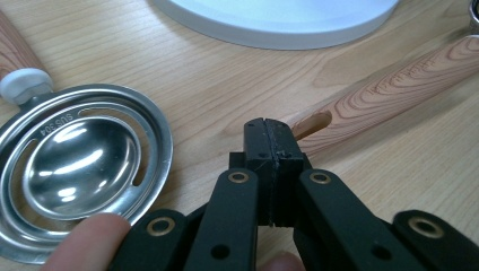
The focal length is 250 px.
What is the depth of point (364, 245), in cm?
4.8
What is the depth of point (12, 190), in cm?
9.3
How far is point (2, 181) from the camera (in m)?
0.092
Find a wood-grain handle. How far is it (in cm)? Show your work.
Location: (377, 101)
Edges: (382, 77), (399, 113)
Apparent size = sqrt((399 - 382)**2 + (113 - 77)**2) = 40 px
True size ~ 1.8 cm
Depth = focal length * true size / apparent size = 250 * 1.8 / 40 = 11.2 cm
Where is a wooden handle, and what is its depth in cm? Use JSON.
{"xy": [18, 58], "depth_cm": 10.9}
